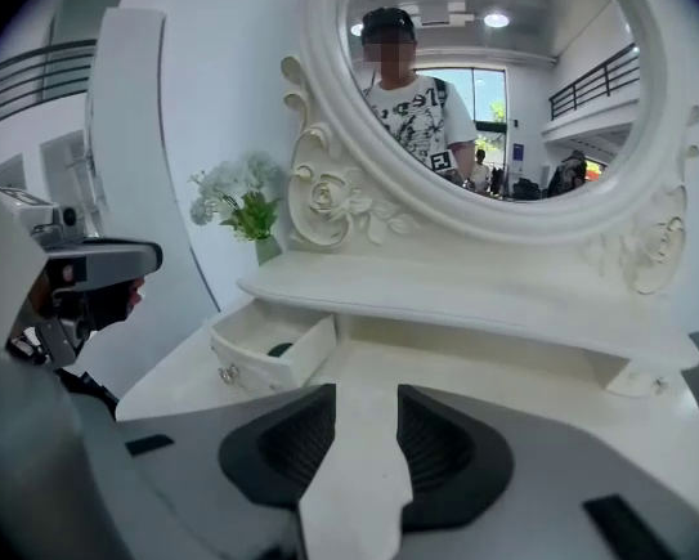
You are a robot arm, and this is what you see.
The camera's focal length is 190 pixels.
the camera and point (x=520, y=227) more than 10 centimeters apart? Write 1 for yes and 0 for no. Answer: 1
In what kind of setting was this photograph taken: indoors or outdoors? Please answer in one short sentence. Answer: The photograph was taken indoors.
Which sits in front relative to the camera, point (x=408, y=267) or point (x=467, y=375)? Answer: point (x=467, y=375)
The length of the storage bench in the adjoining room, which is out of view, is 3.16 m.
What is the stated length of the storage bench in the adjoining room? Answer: 3.16 m
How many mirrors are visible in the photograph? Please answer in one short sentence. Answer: There is one mirror visible.
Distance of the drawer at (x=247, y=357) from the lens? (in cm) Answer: 17.6 centimeters
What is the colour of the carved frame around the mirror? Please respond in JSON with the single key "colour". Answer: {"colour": "white"}
